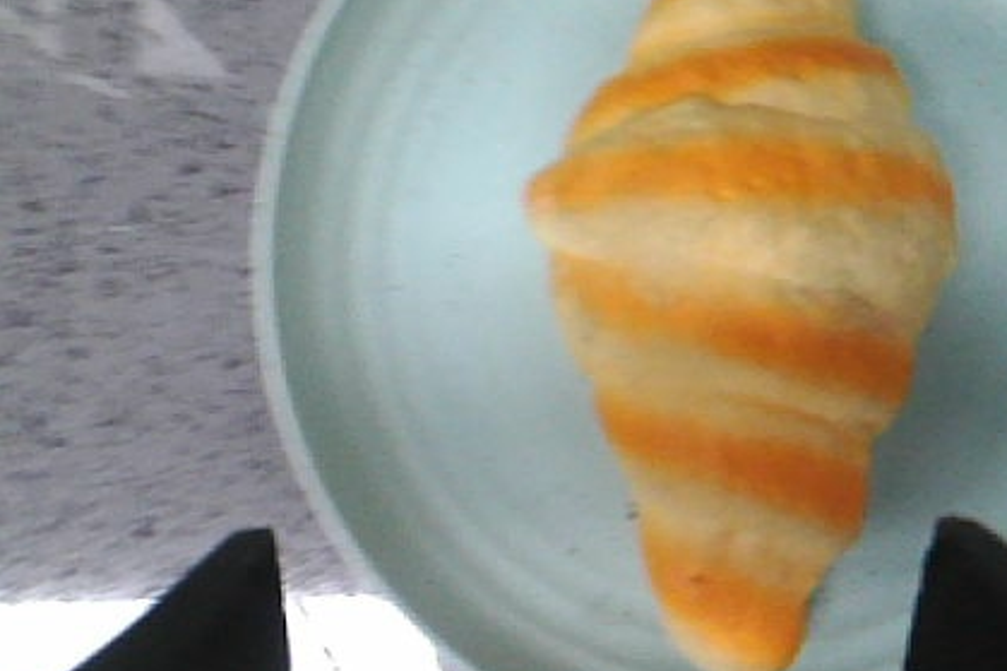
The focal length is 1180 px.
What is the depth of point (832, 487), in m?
0.219
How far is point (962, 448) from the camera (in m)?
0.254
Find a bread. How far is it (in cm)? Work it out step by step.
Pixel: (743, 210)
Edge pixels: (572, 350), (954, 217)
Span in the image = sqrt((954 - 572)^2 + (350 - 217)^2) = 404 px
Physical span ≈ 7.7 cm
Distance from the camera = focal length * physical span / span in the image = 1180 * 7.7 / 404 = 22.5 cm
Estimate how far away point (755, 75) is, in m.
0.219
